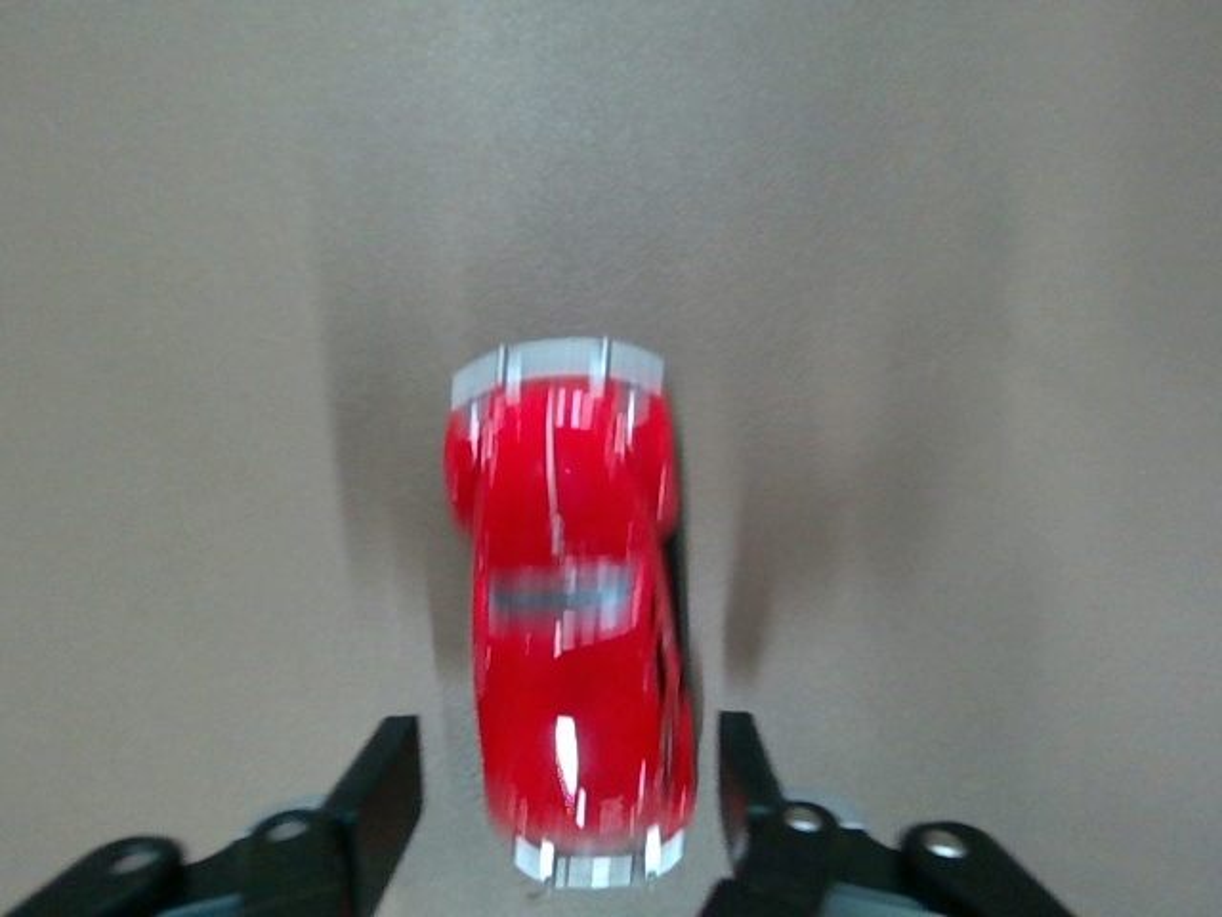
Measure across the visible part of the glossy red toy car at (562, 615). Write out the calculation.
Actual size ≈ 4.0 cm
Opposite edges: (471, 626), (672, 604)
Size in pixels = √((672 - 471)² + (626 - 604)²) = 202 px
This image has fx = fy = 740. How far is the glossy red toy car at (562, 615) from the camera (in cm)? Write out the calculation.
Depth = focal length · actual size / size in pixels = 740 · 4.0 / 202 = 14.7 cm
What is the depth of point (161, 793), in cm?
17.9
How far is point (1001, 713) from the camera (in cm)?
16.6
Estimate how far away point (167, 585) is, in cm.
17.0
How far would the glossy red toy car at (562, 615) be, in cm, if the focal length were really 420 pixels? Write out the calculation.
Depth = focal length · actual size / size in pixels = 420 · 4.0 / 202 = 8.3 cm
